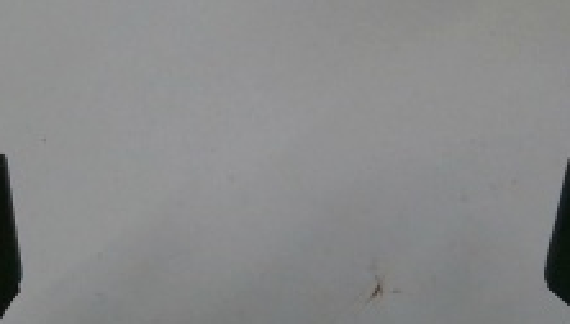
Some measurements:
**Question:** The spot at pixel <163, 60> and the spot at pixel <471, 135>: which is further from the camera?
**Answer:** The spot at pixel <163, 60>.

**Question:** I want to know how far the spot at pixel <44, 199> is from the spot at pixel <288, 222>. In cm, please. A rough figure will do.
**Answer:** 8 centimeters.

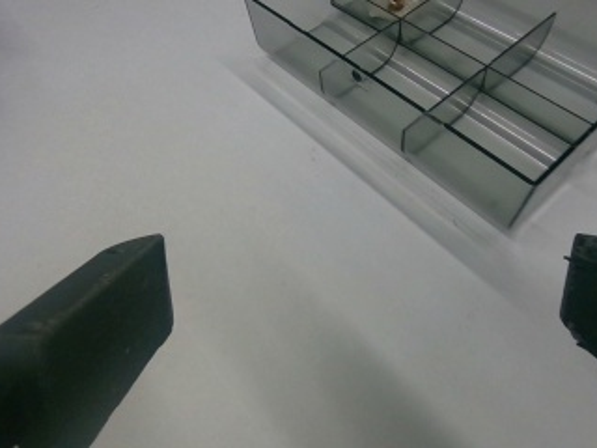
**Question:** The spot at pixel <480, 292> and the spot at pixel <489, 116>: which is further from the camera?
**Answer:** The spot at pixel <489, 116>.

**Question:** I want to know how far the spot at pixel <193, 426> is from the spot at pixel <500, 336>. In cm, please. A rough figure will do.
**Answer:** 12 centimeters.

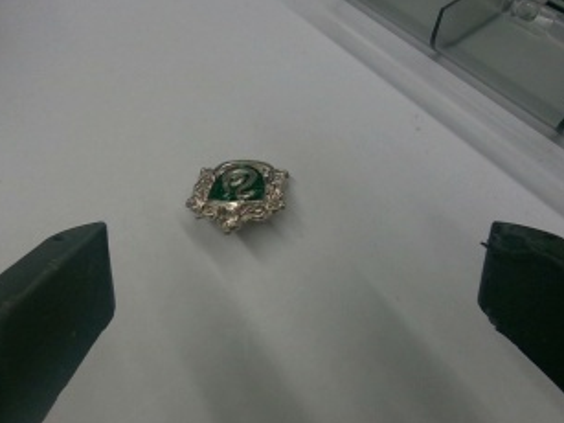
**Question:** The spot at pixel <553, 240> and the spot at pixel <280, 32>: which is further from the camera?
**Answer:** The spot at pixel <280, 32>.

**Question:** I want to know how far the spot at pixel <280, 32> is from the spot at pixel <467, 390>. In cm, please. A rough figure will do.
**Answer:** 17 centimeters.

